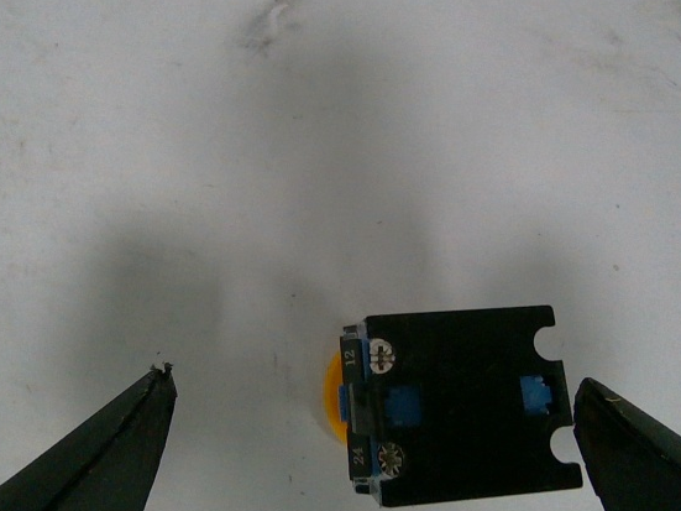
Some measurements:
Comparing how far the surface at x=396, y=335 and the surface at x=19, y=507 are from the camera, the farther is the surface at x=396, y=335.
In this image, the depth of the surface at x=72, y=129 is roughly six inches.
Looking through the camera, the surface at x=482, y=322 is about three inches away.
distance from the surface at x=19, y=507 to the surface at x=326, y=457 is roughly four inches
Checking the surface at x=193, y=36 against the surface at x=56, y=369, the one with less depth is the surface at x=56, y=369.
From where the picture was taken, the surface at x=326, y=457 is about six inches away.
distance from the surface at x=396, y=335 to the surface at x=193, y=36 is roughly six inches
